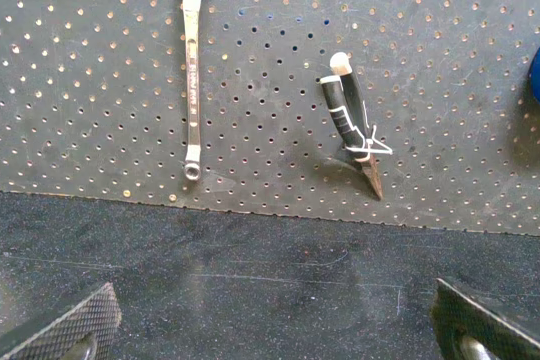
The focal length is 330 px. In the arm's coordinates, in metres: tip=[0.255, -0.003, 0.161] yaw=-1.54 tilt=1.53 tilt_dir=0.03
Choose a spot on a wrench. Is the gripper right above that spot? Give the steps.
Wrench: pixel (191, 90)
Going straight down, the gripper lands: below the picture
Gap right in the picture ≈ -0.088 m
Gap up in the picture ≈ 0.240 m
Picture right, in the arm's axes = (cos(yaw), sin(yaw)) = (cos(-1.54), sin(-1.54)) = (0.031, -1.000)
Picture up, in the arm's axes = (-sin(yaw), cos(yaw)) = (1.000, 0.031)
Move = gap right · picture right + gap up · picture up = -0.088 · (0.031, -1.000) + 0.240 · (1.000, 0.031) = (0.237, 0.095) m
Target = tip + move = (0.255, -0.003) + (0.237, 0.095) = (0.492, 0.092) m
Distance to move = √(0.237² + 0.095²) = 0.255 m
Lined up (within 0.02 m)? 0.255 ≥ 0.02, so no
